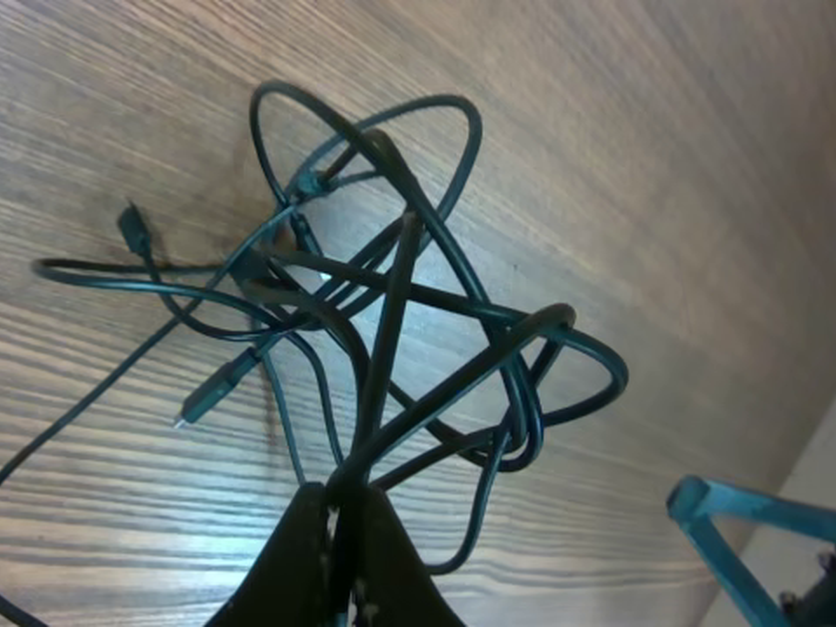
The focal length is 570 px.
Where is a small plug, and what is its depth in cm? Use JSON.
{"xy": [230, 373], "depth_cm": 27.5}
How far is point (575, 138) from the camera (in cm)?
34.1
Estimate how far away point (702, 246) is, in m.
0.454
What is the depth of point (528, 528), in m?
0.470
